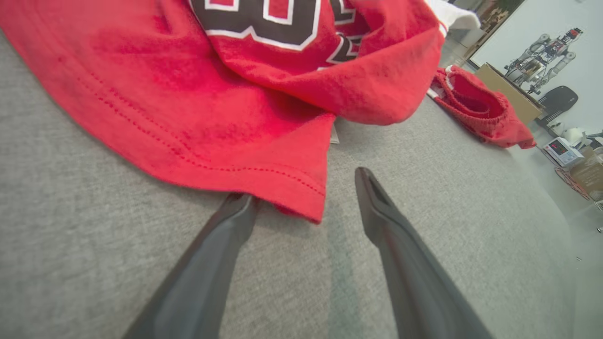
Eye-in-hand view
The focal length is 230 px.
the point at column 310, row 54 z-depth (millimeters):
139
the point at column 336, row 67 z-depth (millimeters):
119
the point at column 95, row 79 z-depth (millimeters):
91
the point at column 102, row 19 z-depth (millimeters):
102
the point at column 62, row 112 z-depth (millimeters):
88
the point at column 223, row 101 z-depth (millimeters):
117
